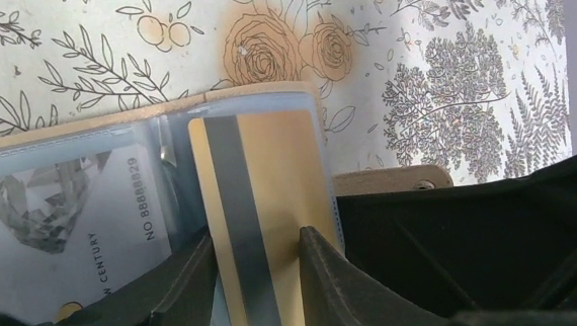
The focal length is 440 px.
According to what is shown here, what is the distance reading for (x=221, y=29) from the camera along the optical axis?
159mm

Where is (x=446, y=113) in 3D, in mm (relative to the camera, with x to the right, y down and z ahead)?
(95, -29, 268)

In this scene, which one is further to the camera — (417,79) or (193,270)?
(417,79)

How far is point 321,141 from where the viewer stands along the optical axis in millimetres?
164

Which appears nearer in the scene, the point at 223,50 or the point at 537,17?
the point at 223,50

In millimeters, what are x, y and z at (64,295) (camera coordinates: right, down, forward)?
(-62, 37, 116)

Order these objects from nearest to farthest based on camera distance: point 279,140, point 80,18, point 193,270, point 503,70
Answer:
point 193,270 < point 80,18 < point 279,140 < point 503,70

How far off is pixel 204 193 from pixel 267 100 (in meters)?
0.041

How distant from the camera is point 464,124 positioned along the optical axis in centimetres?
28.2

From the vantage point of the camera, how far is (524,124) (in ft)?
1.148

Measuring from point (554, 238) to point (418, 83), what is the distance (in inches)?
5.51

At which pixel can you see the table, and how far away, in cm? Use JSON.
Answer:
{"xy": [441, 24], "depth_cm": 26.7}

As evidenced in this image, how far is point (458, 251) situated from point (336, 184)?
57 mm

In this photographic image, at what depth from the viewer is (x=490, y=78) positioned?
30.9 centimetres

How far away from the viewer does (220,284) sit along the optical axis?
0.440ft

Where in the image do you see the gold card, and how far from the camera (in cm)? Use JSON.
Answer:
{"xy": [264, 161], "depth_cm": 14.5}

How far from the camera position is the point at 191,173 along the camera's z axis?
0.138 metres

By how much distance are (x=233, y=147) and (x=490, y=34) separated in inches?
9.75

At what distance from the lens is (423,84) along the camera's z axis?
0.820ft
